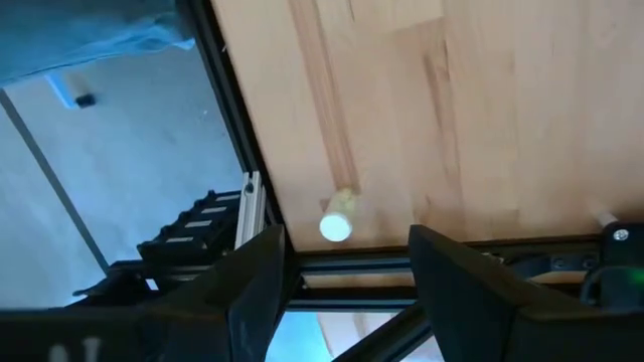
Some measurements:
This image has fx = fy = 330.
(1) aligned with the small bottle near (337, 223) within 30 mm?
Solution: Nope.
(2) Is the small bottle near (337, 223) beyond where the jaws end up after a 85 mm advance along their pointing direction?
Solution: Yep.
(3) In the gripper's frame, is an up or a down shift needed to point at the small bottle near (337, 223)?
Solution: Down.
